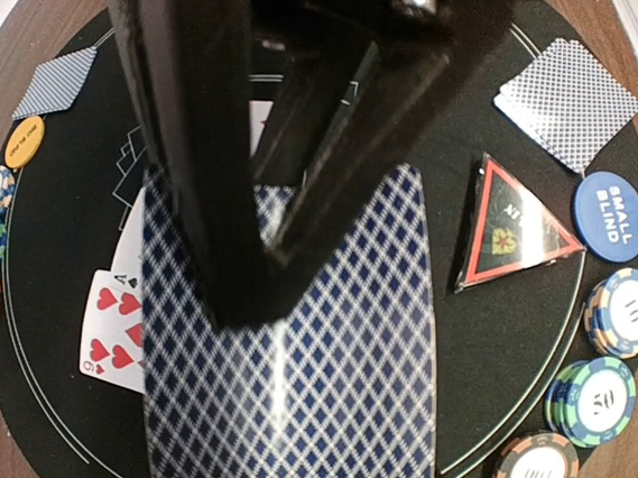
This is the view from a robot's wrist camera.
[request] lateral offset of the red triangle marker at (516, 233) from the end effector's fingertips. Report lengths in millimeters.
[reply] Right: 96 millimeters.
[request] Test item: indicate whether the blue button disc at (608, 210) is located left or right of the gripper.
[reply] Right.
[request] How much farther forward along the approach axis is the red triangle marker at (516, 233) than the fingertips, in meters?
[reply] 0.078 meters.
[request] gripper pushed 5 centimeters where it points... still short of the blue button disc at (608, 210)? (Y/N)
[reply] Y.
